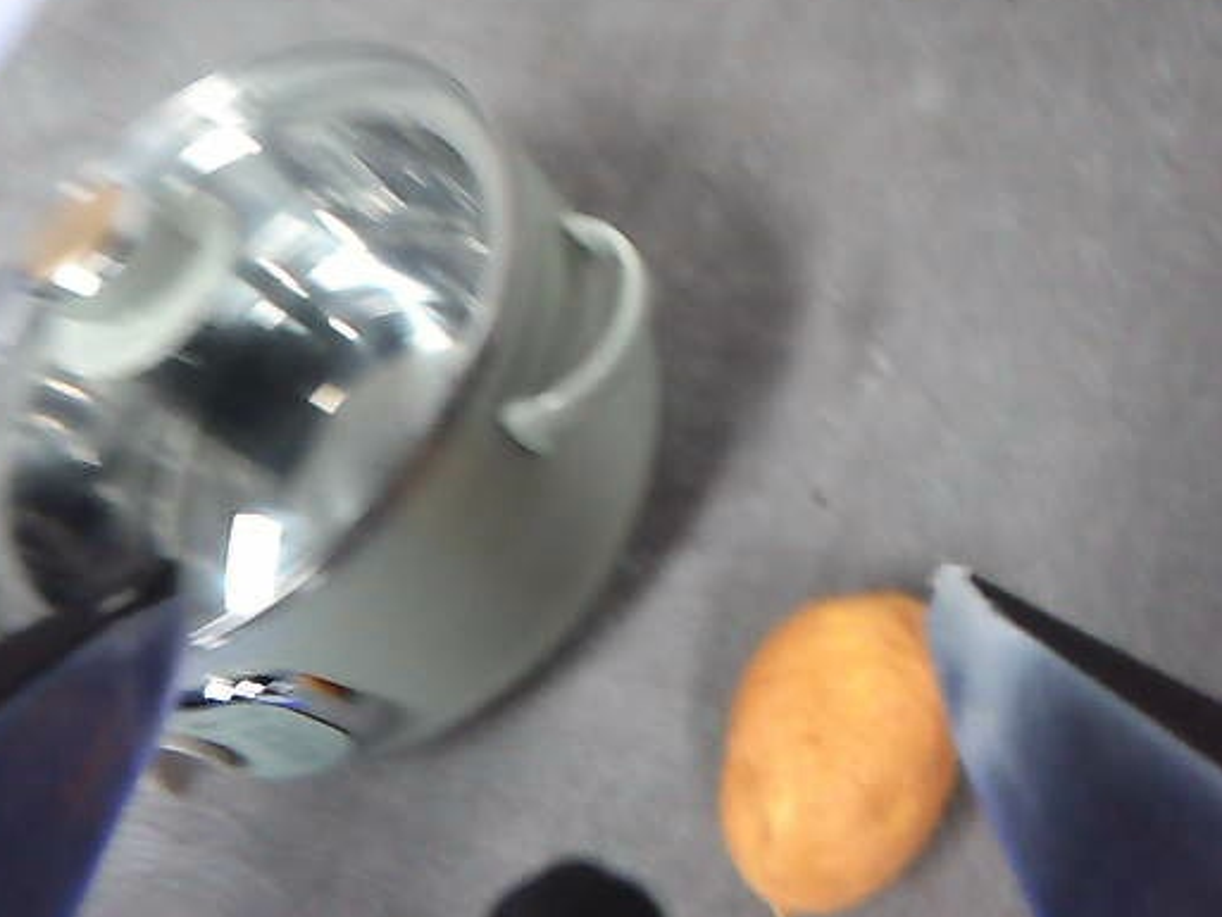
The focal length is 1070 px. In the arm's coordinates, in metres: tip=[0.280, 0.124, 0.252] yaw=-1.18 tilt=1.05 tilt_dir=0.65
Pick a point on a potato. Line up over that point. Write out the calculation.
Potato: pixel (839, 753)
Spot straight below the gripper: (857, 884)
Offset right in the picture ~ 0.004 m
Offset up in the picture ~ 0.028 m
Picture right, in the arm's axes = (cos(yaw), sin(yaw)) = (cos(-1.18), sin(-1.18)) = (0.381, -0.925)
Picture up, in the arm's axes = (-sin(yaw), cos(yaw)) = (0.925, 0.381)
Move = offset right * picture right + offset up * picture up = 0.004 * (0.381, -0.925) + 0.028 * (0.925, 0.381) = (0.027, 0.007) m
New position = tip + move = (0.280, 0.124) + (0.027, 0.007) = (0.307, 0.131) m
Distance to move = sqrt(0.027**2 + 0.007**2) = 0.028 m
Lined up to begin with (within 0.02 m)? 0.028 >= 0.02, so no
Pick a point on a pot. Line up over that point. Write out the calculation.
Pot: pixel (449, 575)
Spot straight below the gripper: (857, 884)
Offset right in the picture ~ -0.095 m
Offset up in the picture ~ 0.079 m
Picture right, in the arm's axes = (cos(yaw), sin(yaw)) = (cos(-1.18), sin(-1.18)) = (0.381, -0.925)
Picture up, in the arm's axes = (-sin(yaw), cos(yaw)) = (0.925, 0.381)
Move = offset right * picture right + offset up * picture up = -0.095 * (0.381, -0.925) + 0.079 * (0.925, 0.381) = (0.037, 0.118) m
New position = tip + move = (0.280, 0.124) + (0.037, 0.118) = (0.317, 0.242) m
Distance to move = sqrt(0.037**2 + 0.118**2) = 0.124 m
Lined up to begin with (within 0.02 m)? 0.124 >= 0.02, so no
